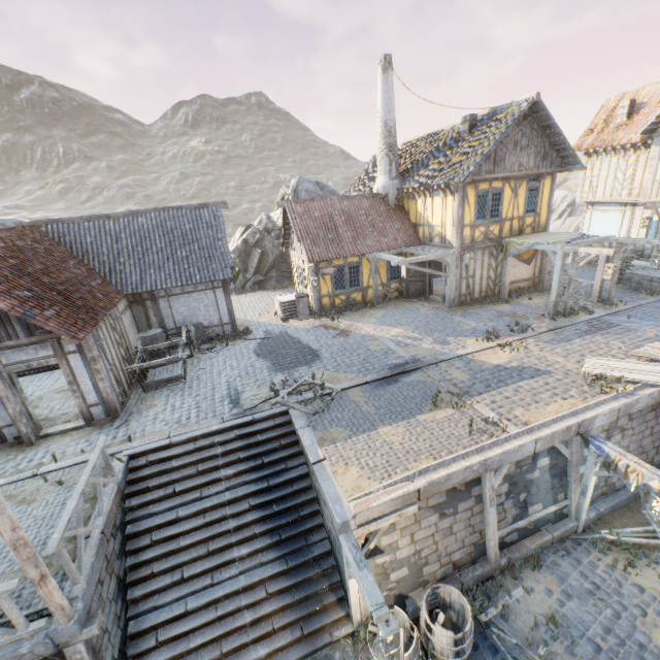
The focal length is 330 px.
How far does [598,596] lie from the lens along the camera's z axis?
24.8 feet

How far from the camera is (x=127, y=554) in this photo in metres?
7.61

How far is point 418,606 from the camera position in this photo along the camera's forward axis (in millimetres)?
7426

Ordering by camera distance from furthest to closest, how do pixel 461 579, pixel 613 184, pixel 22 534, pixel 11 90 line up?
1. pixel 11 90
2. pixel 613 184
3. pixel 461 579
4. pixel 22 534

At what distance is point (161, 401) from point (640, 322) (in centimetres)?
1834

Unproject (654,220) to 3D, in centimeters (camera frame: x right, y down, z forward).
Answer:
(1678, -568, 1708)

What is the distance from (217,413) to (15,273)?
268 inches

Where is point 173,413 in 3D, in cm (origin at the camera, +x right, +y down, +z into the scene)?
(-489, 260, 1033)

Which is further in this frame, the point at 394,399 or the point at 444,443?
the point at 394,399

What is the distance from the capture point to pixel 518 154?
14.9m

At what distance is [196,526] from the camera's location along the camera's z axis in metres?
8.02

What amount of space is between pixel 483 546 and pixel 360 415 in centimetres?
428

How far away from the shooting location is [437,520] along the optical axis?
295 inches

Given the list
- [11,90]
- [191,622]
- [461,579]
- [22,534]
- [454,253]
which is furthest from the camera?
[11,90]

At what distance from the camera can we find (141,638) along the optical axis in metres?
6.87

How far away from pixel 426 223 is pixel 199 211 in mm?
11313

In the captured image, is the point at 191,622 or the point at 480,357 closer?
the point at 191,622

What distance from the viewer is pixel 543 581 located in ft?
26.1

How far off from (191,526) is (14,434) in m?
6.15

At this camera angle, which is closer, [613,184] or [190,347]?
[190,347]

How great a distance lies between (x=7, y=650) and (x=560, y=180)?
8823 centimetres

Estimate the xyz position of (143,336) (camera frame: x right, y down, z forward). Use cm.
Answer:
(-766, 28, 1358)

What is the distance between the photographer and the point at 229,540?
7930 mm
